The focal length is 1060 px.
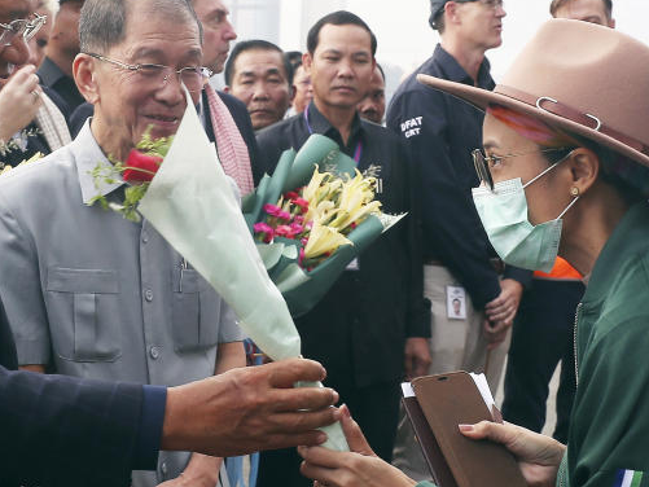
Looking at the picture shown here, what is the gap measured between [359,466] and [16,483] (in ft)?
2.60

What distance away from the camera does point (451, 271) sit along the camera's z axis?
5547mm

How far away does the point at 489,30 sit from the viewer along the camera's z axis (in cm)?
612

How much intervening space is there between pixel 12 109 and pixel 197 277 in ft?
6.06

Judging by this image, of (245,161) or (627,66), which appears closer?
(627,66)

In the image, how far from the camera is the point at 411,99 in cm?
568

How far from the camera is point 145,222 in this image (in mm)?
2901

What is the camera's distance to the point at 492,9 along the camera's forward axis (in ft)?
20.1

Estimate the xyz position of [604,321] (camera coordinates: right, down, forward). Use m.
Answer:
(0.57, 0.16, 2.26)

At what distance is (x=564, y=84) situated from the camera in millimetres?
2521

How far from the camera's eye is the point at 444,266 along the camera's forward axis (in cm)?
555

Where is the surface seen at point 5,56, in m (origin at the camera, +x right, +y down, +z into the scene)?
(-0.63, -0.37, 2.07)

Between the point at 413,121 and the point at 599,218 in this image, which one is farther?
the point at 413,121

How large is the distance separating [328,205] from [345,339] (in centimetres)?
218

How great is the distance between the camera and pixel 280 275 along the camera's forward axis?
8.78 feet

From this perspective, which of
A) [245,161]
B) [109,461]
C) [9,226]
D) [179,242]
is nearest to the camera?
[109,461]

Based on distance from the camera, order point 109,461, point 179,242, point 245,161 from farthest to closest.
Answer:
1. point 245,161
2. point 179,242
3. point 109,461

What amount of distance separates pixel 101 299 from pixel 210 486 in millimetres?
585

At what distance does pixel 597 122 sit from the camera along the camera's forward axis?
2.45 metres

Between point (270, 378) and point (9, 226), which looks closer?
point (270, 378)

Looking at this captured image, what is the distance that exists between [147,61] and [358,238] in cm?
82

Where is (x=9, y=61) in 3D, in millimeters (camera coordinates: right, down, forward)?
(-633, -367, 2103)

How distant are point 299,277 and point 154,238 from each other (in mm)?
481
